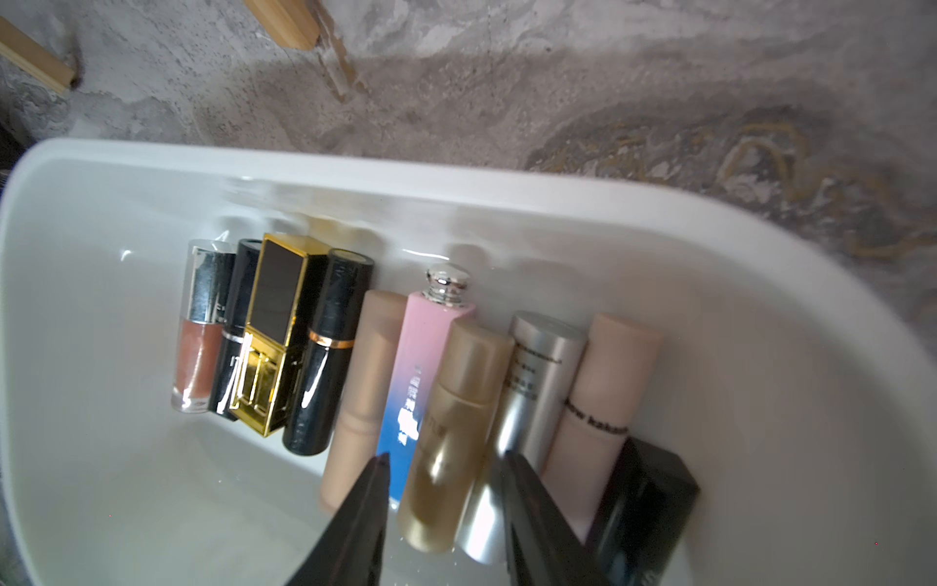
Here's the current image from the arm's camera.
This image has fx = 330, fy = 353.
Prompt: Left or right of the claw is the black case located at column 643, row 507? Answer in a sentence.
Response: To reach the black case located at column 643, row 507, the hand has to go right.

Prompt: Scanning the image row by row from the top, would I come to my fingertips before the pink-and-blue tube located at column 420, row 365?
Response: No.

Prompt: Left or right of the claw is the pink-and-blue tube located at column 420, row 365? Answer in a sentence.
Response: To reach the pink-and-blue tube located at column 420, row 365, the hand has to go left.

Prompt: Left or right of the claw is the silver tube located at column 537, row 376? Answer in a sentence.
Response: To reach the silver tube located at column 537, row 376, the hand has to go right.

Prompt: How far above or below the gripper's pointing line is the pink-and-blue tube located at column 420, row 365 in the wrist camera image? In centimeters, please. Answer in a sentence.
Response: To bring the jaws onto the pink-and-blue tube located at column 420, row 365 vertically in the wrist view, the gripper should travel 1.8 cm up.

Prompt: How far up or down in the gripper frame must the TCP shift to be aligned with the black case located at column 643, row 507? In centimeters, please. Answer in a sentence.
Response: The gripper's vertical error to the black case located at column 643, row 507, expressed in its own frame, is 0.3 cm down.

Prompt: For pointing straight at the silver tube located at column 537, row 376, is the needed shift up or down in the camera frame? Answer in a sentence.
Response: For pointing at the silver tube located at column 537, row 376, the required shift in the wrist image is up.

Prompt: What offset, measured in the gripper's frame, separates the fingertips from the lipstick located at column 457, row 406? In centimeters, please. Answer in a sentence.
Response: The arm brings its fingertips to the lipstick located at column 457, row 406 by translating the gripper 0.1 cm right, 1.6 cm up and 0.9 cm forward.

